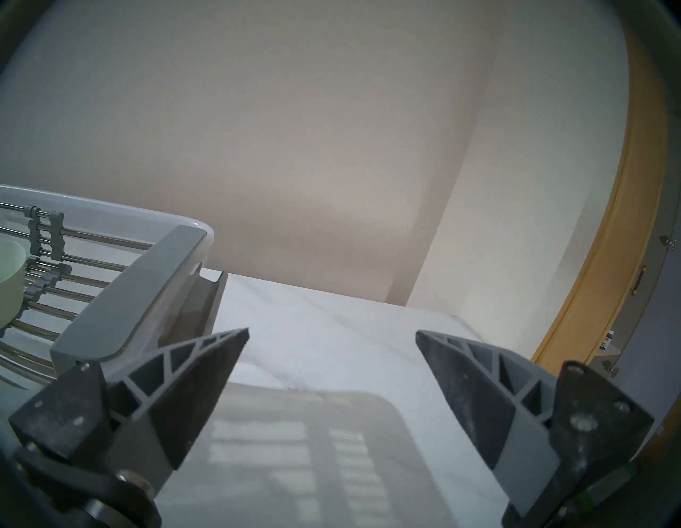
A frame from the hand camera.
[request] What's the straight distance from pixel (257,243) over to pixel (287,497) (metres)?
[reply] My estimate is 0.828 m.
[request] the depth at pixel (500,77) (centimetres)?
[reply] Close to 83.0 cm.
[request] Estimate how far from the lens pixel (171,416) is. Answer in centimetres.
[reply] The camera is 6.1 cm from pixel (171,416).
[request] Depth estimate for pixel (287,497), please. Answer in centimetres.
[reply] That's 24.9 cm.
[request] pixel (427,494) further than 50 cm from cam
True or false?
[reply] false
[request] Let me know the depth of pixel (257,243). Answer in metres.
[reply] Roughly 0.967 m from the viewpoint.
